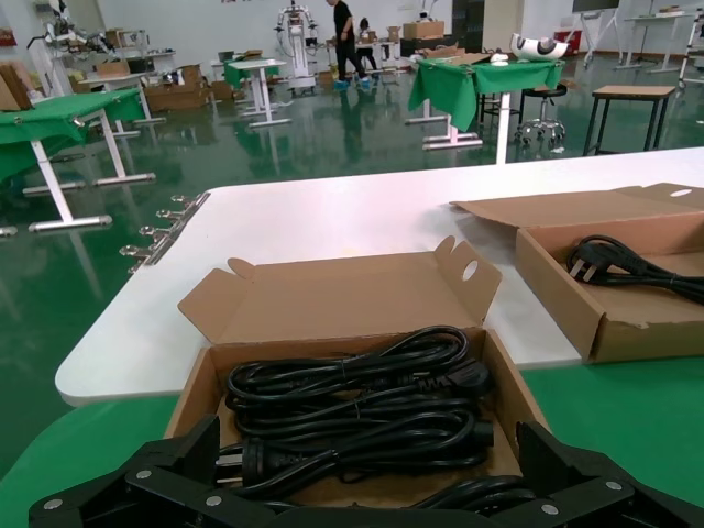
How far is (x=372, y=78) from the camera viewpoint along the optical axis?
6722mm

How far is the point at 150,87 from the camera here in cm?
595.4

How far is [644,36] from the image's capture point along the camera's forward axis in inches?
222.49

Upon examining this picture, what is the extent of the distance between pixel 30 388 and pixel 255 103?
16.925ft

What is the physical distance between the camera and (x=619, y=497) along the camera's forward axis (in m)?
0.096

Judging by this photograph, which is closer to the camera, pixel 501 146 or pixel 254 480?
pixel 254 480

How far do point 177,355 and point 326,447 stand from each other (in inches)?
8.10

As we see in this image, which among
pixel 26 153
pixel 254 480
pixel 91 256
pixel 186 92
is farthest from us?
pixel 186 92

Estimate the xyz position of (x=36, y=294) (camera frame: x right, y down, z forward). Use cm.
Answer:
(-159.9, 16.8, 218.6)

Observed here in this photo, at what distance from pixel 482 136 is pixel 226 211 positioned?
12.331 ft

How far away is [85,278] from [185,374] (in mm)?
2263

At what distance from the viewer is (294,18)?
621.2 centimetres

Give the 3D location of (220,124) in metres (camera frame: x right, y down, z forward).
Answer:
(-1.631, -1.735, 5.463)

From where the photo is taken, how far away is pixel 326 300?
1.495 feet

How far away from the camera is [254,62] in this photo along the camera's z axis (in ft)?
18.257

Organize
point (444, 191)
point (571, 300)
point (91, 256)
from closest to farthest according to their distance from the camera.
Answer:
point (571, 300) → point (444, 191) → point (91, 256)

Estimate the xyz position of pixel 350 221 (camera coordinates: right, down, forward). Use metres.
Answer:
(0.002, -0.060, 0.658)

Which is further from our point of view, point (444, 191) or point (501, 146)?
point (501, 146)

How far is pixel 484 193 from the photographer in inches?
28.02

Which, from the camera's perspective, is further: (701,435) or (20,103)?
(20,103)

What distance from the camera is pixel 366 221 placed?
0.653m

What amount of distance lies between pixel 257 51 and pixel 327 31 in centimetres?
109.7

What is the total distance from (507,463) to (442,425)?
5.6cm
